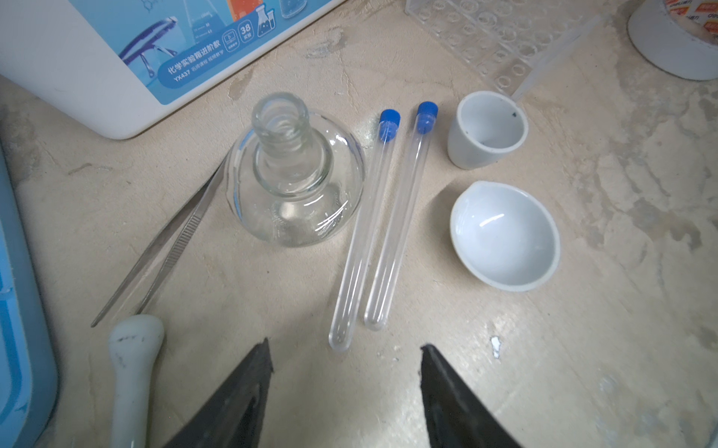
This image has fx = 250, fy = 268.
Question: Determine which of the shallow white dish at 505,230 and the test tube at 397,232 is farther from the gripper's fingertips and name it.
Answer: the shallow white dish

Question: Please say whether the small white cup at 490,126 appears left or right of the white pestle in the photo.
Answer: right

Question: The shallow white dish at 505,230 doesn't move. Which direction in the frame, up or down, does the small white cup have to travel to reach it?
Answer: down

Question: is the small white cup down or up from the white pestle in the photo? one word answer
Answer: up

